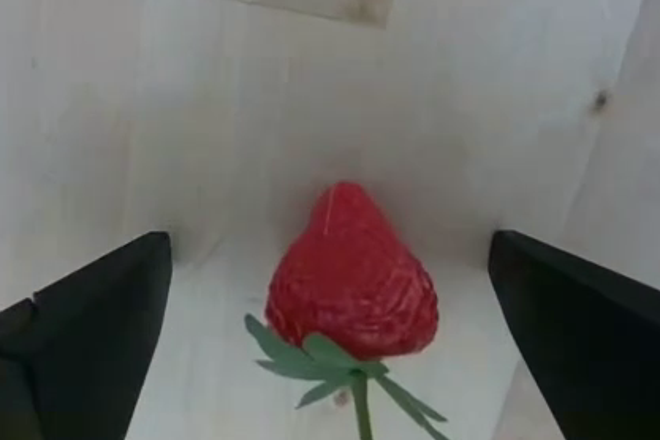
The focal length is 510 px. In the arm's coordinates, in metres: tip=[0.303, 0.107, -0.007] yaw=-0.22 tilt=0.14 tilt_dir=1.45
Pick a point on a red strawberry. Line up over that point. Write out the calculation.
Red strawberry: pixel (353, 293)
Where the gripper would land: (336, 258)
Gap right in the image ≈ 0.001 m
Gap up in the image ≈ 0.004 m
Image right, in the arm's axes = (cos(yaw), sin(yaw)) = (cos(-0.22), sin(-0.22)) = (0.976, -0.218)
Image up, in the arm's axes = (-sin(yaw), cos(yaw)) = (0.218, 0.976)
Move = gap right × image right + gap up × image up = 0.001 × (0.976, -0.218) + 0.004 × (0.218, 0.976) = (0.002, 0.004) m
New position = tip + move = (0.303, 0.107) + (0.002, 0.004) = (0.305, 0.111) m
Distance to move = √(0.002² + 0.004²) = 0.004 m
Lined up before moving (within 0.02 m)? 0.004 < 0.02, so yes
